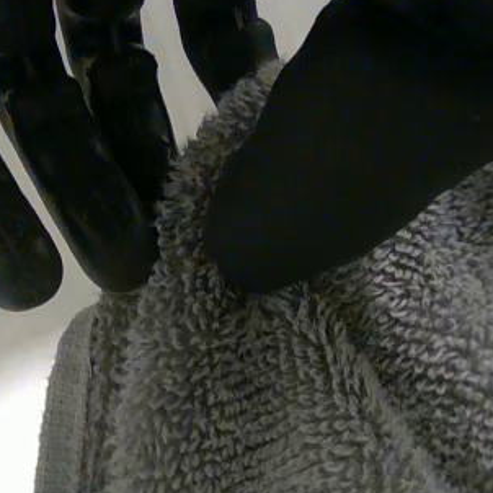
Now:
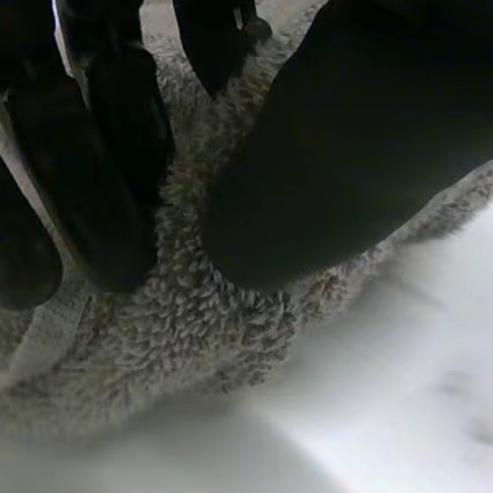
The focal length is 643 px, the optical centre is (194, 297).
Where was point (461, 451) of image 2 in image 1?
out of view
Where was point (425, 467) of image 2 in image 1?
out of view
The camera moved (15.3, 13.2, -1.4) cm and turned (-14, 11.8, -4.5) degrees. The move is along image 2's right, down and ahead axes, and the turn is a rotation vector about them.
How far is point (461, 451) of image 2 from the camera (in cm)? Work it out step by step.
In image 1: out of view, so can't triangulate
Depth ≈ 18.8 cm
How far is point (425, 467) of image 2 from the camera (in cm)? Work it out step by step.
In image 1: out of view, so can't triangulate
Depth ≈ 18.5 cm
